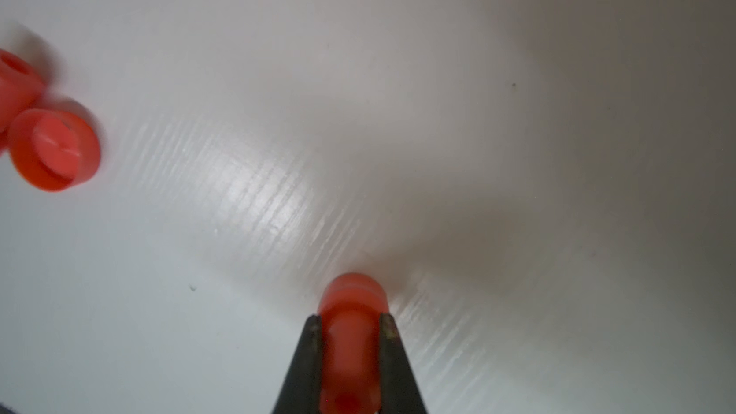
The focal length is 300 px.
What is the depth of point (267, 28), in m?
0.091
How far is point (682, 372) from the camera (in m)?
0.112
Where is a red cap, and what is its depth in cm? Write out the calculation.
Pixel: (53, 143)
Opposite edges: (54, 110), (54, 191)
Size in the image = 191 - 110 = 81 px
True size ≈ 2.5 cm
Depth = focal length · true size / size in the image = 300 · 2.5 / 81 = 9.3 cm
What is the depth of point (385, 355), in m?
0.072
